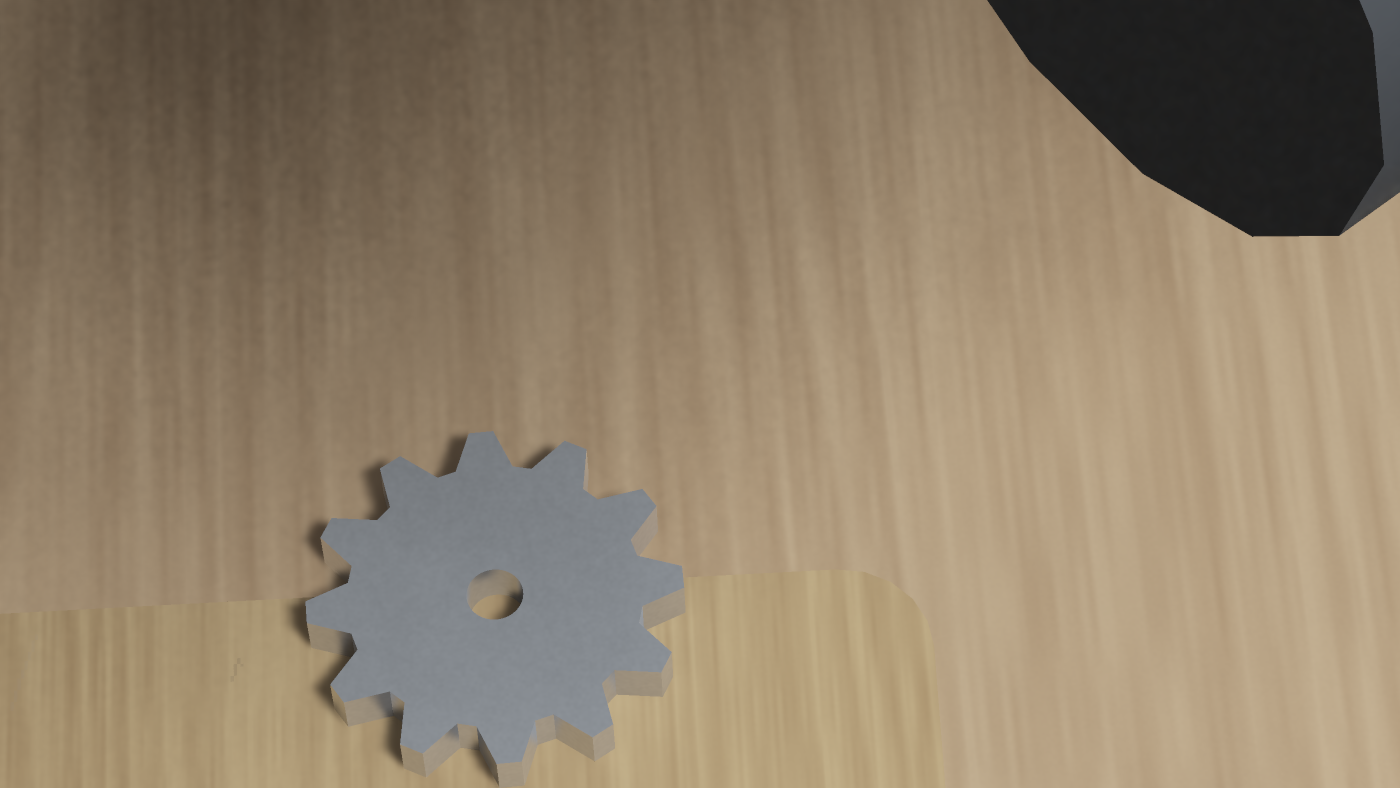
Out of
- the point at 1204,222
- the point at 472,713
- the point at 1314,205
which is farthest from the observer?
the point at 1204,222

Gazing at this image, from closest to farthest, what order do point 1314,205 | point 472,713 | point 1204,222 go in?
point 1314,205 < point 472,713 < point 1204,222

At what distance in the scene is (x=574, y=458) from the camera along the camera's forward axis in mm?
720

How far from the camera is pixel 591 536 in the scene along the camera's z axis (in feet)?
2.340

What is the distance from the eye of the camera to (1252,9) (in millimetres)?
393

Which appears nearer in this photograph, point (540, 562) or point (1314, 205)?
point (1314, 205)

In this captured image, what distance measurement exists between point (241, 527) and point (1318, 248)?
0.157m

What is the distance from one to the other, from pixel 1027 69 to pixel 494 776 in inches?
5.36

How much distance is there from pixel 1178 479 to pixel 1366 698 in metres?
0.042

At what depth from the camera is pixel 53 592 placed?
2.360ft

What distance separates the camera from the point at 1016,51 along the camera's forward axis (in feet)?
2.498

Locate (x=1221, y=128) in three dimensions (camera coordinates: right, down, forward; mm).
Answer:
(41, -21, 409)

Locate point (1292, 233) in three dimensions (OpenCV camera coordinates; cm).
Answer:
(4.6, -1.3, 40.9)

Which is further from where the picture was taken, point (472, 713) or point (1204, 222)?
point (1204, 222)

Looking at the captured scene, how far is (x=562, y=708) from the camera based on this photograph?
0.700 meters

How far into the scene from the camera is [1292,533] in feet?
2.361

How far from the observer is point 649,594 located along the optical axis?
27.90 inches

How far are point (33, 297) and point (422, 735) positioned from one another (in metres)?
0.094

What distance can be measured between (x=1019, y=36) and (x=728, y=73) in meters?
0.331

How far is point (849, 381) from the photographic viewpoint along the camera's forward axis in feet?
2.407

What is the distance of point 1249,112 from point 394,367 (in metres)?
0.344

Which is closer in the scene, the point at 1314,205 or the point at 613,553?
the point at 1314,205

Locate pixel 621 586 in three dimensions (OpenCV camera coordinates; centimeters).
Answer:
(-1.1, 2.6, 70.9)
